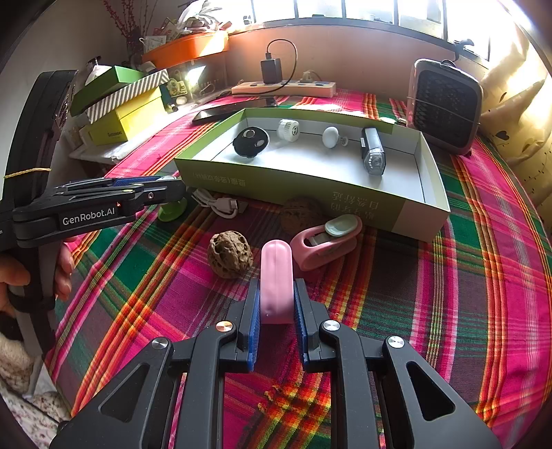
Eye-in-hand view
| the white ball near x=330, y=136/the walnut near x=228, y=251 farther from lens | white ball |
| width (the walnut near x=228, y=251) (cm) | 2.8 |
